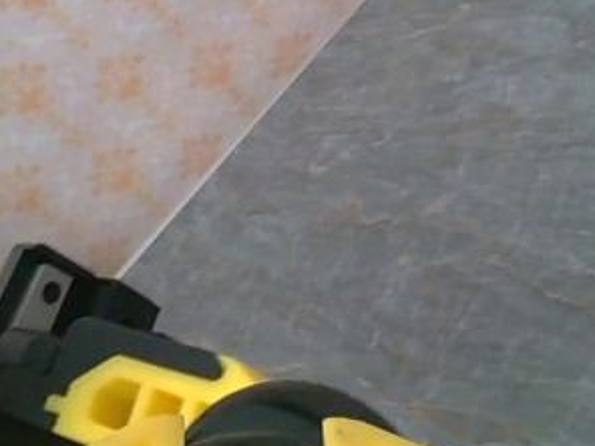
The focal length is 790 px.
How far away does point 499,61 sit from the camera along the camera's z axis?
58.4 cm

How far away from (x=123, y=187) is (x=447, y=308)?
397 millimetres

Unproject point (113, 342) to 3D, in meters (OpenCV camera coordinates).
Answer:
(-0.041, 0.026, 0.175)

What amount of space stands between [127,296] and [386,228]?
1.159 ft

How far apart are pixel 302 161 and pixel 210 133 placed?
17.9cm

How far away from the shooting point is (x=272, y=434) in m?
0.090

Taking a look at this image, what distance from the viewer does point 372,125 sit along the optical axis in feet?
2.056

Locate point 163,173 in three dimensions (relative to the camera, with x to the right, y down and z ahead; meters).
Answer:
(-0.136, -0.050, 0.789)

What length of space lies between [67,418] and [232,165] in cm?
55.0

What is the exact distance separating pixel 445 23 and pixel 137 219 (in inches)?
14.12

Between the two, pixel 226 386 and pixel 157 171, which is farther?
pixel 157 171

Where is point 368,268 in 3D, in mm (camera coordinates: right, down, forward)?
(48, 30, 542)

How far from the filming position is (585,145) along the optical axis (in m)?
0.495

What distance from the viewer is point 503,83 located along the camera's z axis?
1.862 ft

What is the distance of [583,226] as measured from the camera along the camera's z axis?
0.464 m

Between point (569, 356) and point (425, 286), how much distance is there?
0.108m

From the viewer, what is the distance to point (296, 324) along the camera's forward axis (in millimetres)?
552

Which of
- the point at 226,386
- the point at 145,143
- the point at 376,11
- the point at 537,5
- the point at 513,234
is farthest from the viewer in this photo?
the point at 145,143

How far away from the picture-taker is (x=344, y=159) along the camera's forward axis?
2.046ft

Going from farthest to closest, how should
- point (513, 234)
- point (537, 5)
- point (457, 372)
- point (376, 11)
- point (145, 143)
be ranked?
1. point (145, 143)
2. point (376, 11)
3. point (537, 5)
4. point (513, 234)
5. point (457, 372)

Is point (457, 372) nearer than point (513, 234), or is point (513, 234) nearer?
point (457, 372)

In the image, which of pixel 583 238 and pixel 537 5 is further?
pixel 537 5

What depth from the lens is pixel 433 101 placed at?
1.969ft
